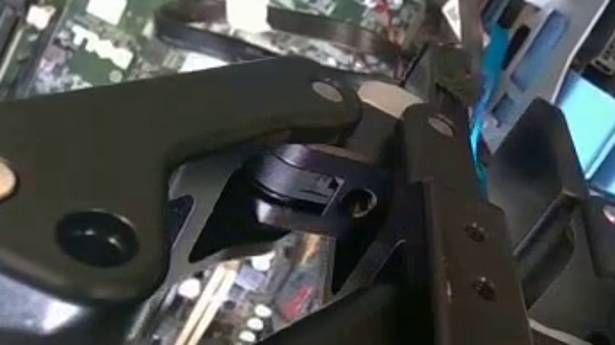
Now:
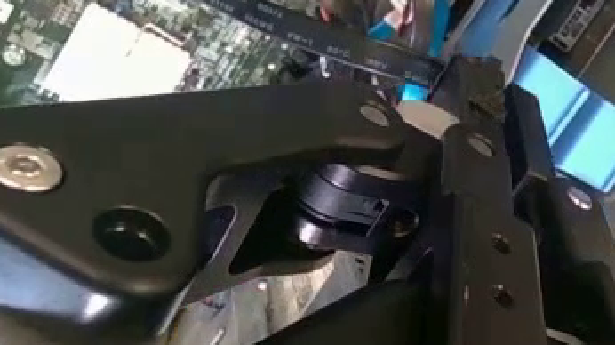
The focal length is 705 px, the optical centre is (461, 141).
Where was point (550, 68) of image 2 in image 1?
[591, 91]
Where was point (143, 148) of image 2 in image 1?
on the gripper
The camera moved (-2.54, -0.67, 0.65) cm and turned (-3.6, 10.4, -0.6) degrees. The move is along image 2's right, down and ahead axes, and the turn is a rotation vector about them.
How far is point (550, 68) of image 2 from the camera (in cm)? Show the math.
Match in image 1: (591, 91)
Lens distortion: small
Corrected for the turn = (591, 91) rotated by (3.6, -10.4, 0.6) degrees = (463, 48)
Shift in x = 463 - 550 = -87 px
Pixels from centre = 463 - 461 = 2 px
Depth = (focal length × move right - pixels from centre × move ahead) / shift = (705 × (-2.54) - 2 × 0.65) / (-87) = (-1790.7 - 1.3) / (-87) = -1792 / (-87) = 20.6 cm
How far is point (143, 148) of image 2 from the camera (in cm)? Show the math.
Match in image 1: it moves with the camera, so can't triangulate
Depth by eye ≈ 8.0 cm
